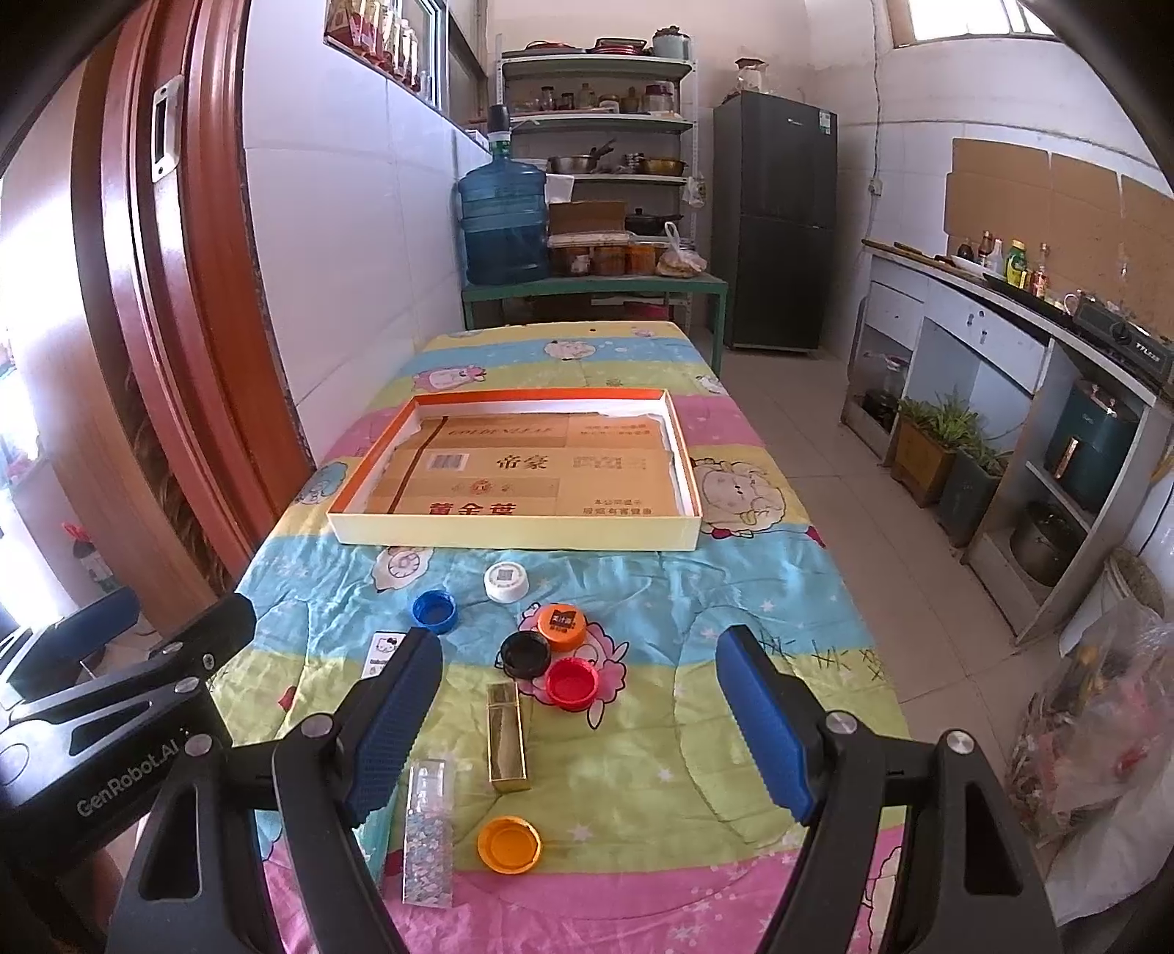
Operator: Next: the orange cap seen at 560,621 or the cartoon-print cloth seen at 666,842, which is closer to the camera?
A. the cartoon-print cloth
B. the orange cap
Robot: A. the cartoon-print cloth
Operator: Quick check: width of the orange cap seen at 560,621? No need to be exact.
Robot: 3 cm
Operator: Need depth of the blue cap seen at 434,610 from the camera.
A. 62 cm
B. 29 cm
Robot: B. 29 cm
